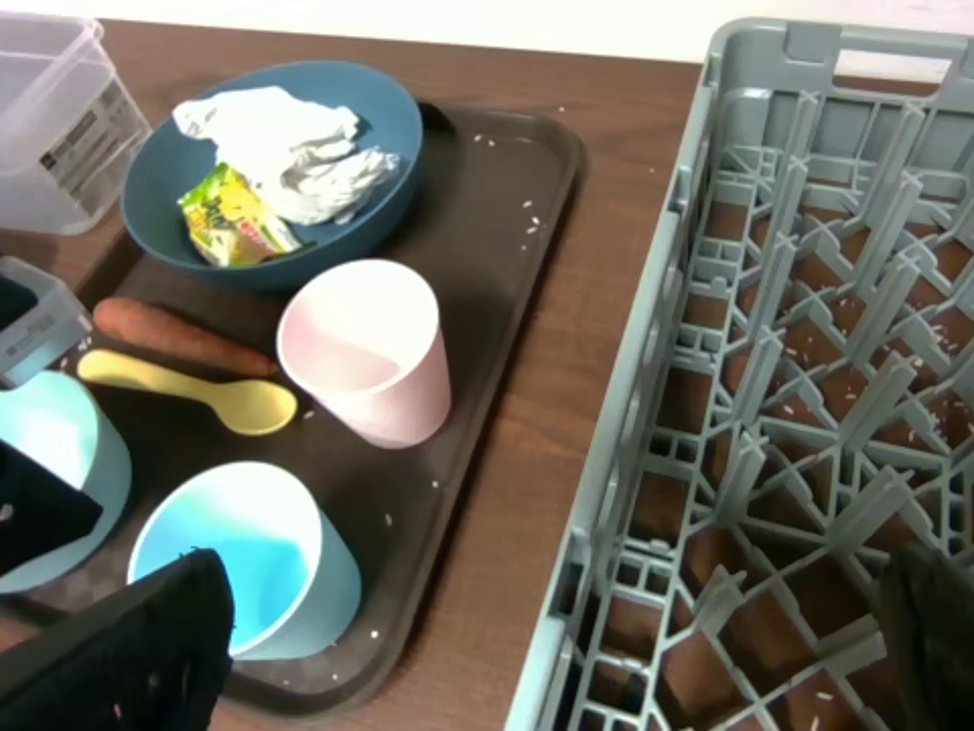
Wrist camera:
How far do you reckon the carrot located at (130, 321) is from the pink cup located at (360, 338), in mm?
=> 163 mm.
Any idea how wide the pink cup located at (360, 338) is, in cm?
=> 9.7 cm.
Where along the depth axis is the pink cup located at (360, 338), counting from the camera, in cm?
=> 34.7 cm.
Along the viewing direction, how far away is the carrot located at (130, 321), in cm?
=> 39.8 cm.
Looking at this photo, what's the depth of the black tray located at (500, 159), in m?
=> 0.479 m.
